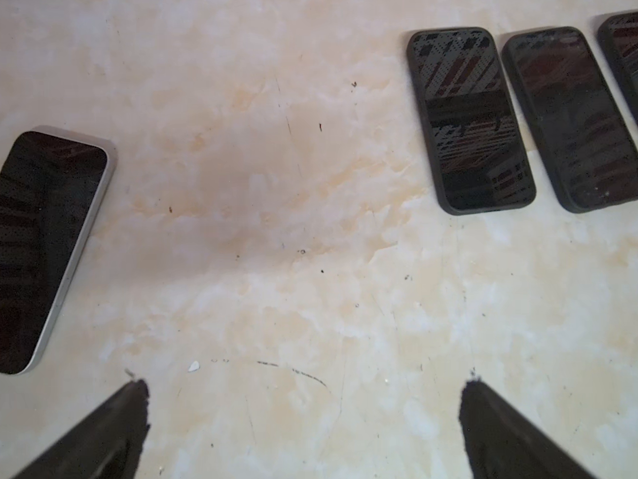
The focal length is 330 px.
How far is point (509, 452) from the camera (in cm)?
7.4
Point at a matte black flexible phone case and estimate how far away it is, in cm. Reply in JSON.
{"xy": [591, 158], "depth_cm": 25.9}
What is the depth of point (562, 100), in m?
0.270
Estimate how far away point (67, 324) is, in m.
0.217
